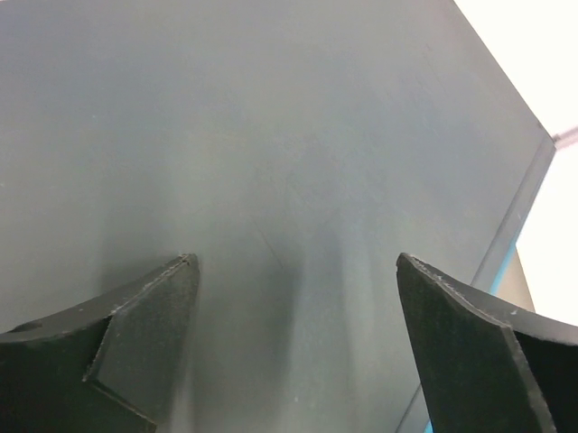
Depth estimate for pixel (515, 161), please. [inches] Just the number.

12.3

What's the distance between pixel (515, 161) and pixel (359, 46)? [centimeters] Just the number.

17.8

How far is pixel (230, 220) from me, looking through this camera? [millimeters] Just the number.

168

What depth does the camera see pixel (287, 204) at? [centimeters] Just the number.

18.6

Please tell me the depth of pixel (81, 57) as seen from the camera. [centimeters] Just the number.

15.5

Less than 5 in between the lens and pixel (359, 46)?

No.

